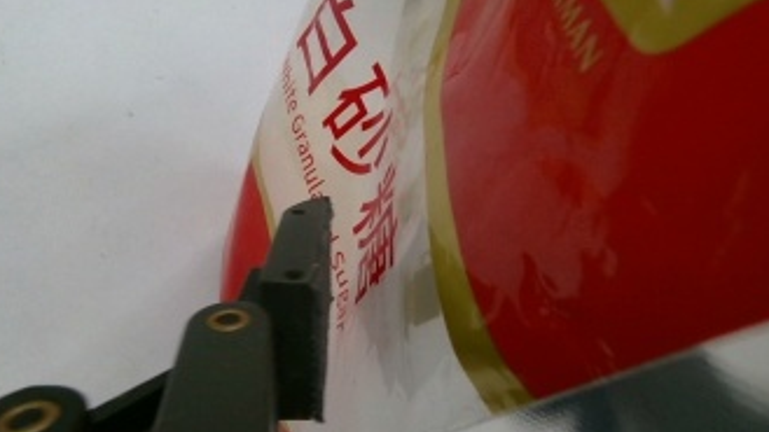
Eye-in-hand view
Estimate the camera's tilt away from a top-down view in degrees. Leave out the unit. 38
